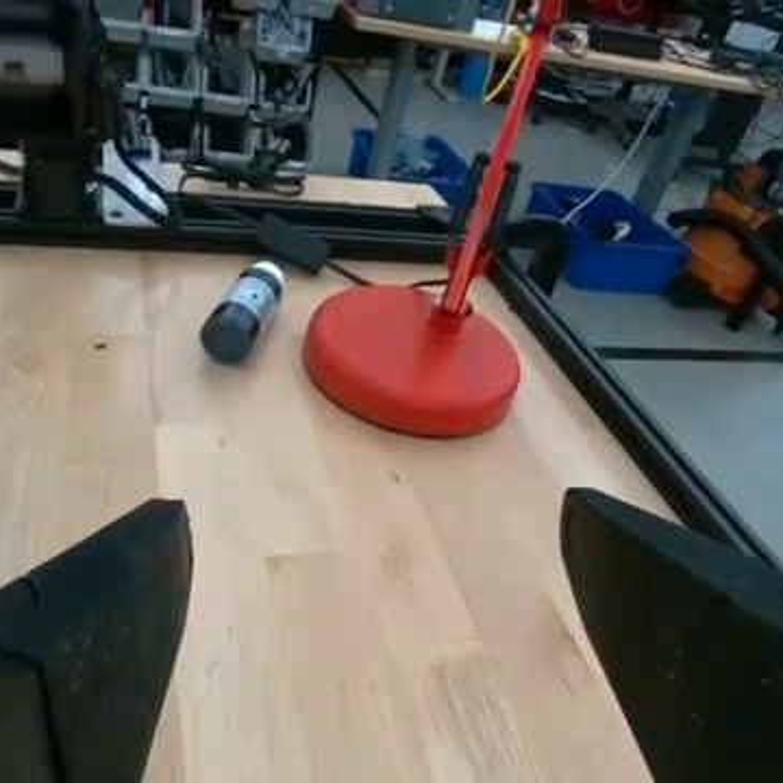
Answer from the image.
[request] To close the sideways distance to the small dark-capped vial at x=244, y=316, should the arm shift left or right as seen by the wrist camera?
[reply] left
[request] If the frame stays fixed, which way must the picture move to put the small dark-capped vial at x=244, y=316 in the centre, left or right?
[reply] right
